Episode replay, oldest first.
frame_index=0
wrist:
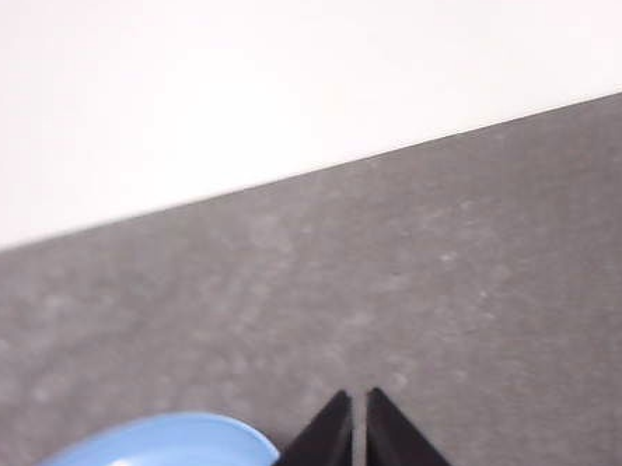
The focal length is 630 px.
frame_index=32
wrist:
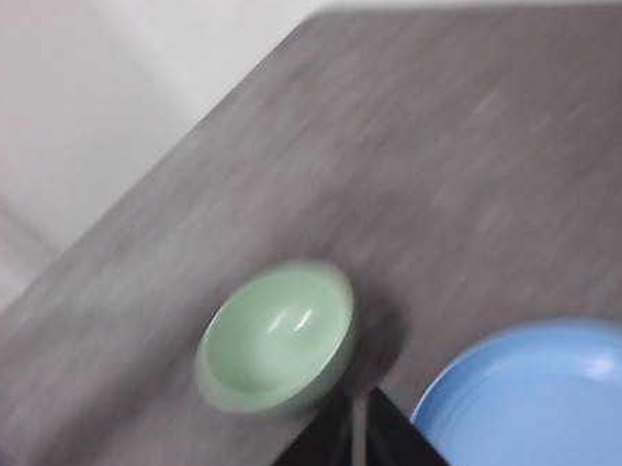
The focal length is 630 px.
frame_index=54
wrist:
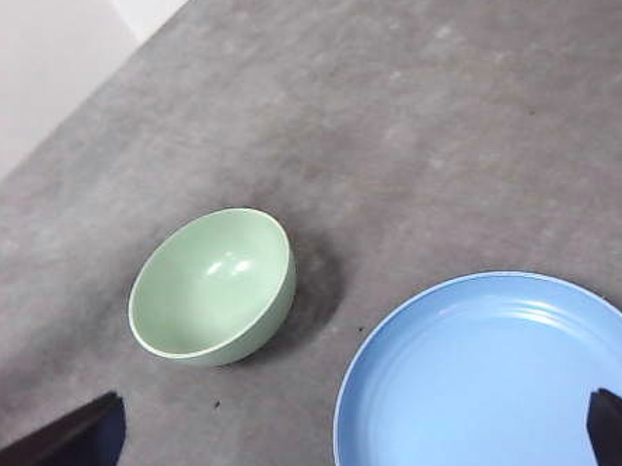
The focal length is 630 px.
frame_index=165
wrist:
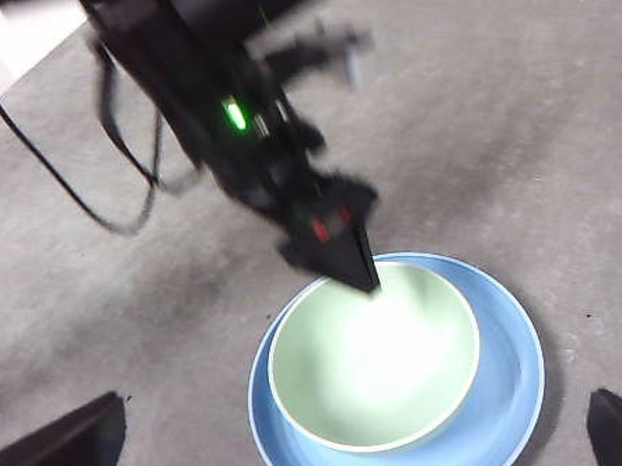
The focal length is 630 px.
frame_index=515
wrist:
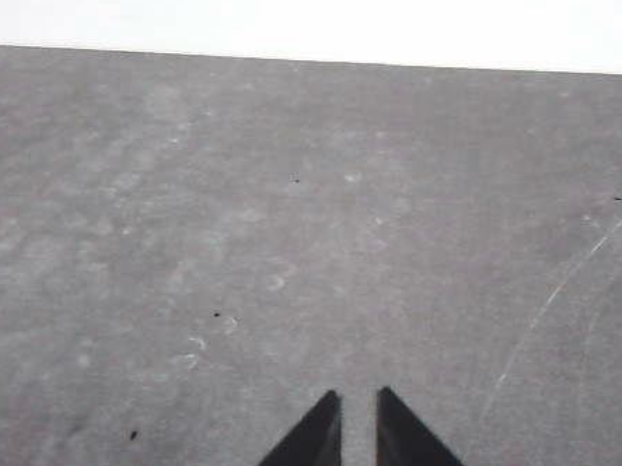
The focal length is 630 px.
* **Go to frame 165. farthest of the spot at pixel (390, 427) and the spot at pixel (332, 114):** the spot at pixel (332, 114)
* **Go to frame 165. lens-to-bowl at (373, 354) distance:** 443 millimeters
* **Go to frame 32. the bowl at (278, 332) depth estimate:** 566 millimeters
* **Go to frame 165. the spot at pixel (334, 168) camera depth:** 604 millimeters
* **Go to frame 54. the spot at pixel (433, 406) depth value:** 404 millimeters
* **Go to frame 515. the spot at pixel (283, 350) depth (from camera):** 309 millimeters
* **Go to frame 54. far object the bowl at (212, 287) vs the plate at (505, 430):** the bowl
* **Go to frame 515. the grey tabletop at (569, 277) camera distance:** 355 millimeters
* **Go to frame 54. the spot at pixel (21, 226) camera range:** 733 millimeters
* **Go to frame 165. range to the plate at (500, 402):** 408 millimeters
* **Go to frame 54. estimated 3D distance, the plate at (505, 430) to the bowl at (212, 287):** 274 millimeters
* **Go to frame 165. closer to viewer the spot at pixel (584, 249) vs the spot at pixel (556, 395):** the spot at pixel (556, 395)
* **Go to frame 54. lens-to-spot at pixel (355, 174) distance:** 576 millimeters
